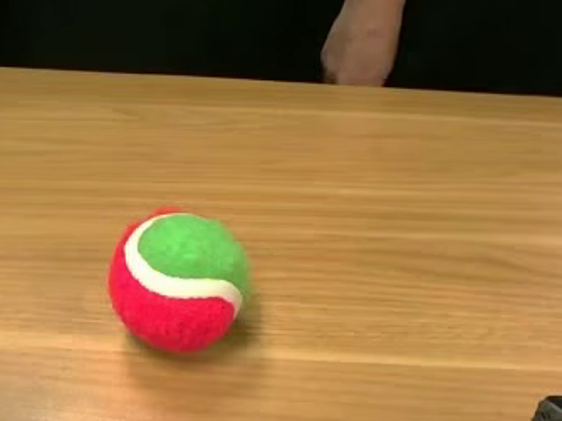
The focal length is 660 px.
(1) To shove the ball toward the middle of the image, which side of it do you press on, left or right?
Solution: Left
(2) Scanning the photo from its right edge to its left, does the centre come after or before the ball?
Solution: Before
